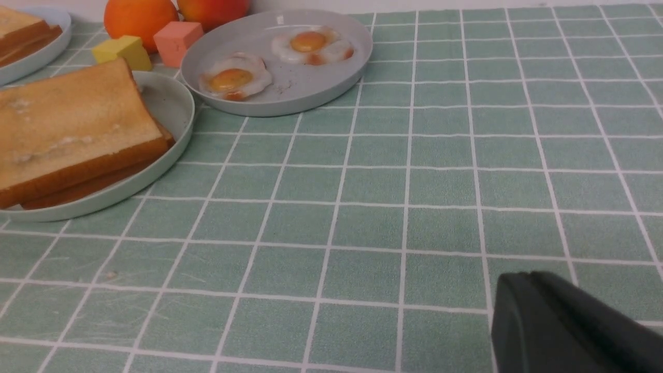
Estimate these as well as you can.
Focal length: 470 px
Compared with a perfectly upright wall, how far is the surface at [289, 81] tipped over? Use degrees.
Approx. 89 deg
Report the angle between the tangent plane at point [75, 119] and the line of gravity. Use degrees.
Approx. 78 deg
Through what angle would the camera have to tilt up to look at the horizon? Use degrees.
Approx. 42 deg
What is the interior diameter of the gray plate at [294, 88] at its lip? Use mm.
Approx. 171 mm
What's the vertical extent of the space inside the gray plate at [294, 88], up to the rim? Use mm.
Approx. 19 mm
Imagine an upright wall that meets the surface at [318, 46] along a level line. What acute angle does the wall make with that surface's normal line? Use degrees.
Approx. 6 deg
